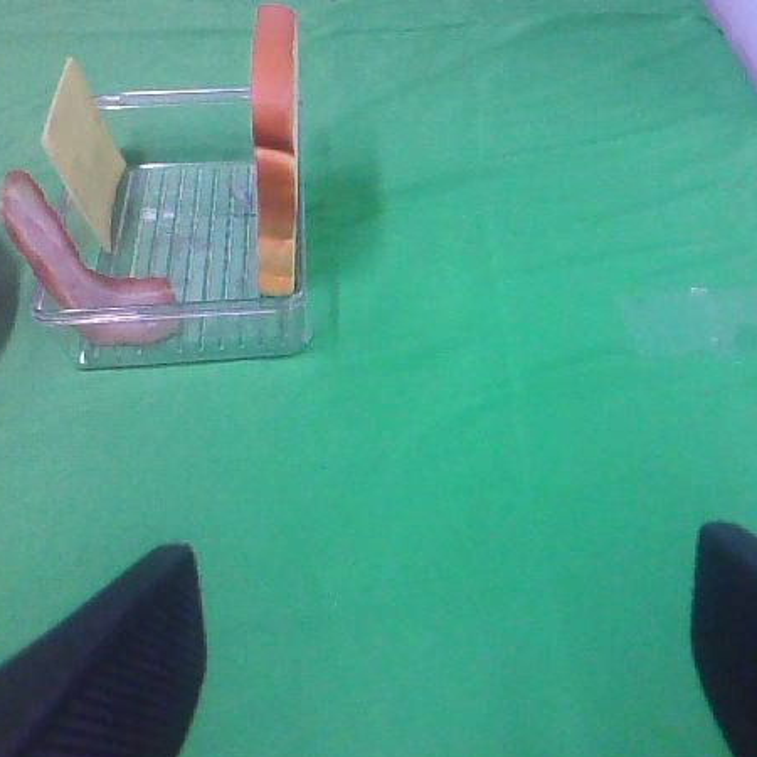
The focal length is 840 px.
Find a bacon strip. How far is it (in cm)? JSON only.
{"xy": [269, 264], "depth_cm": 46.2}
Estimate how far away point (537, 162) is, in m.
0.567
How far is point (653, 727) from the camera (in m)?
0.338
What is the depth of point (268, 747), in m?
0.330
